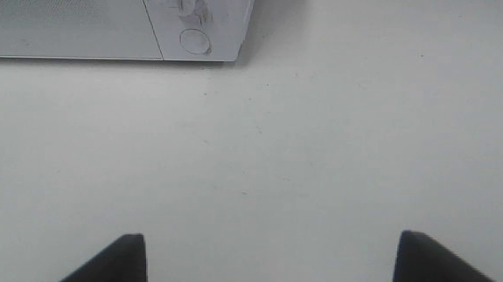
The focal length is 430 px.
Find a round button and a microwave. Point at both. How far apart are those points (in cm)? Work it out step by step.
Round button: at (196, 43), depth ≈ 51.3 cm
Microwave: at (60, 8), depth ≈ 49.8 cm
Gap in the image plane ≈ 15.4 cm
Depth gap = 51.3 - 49.8 = 1.5 cm
Distance = √(gap in the image plane² + depth gap²) = √(15.4² + 1.5²) = 15.5 cm
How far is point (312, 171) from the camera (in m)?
0.437
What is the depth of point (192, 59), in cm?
53.3
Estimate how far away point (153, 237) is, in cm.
40.4
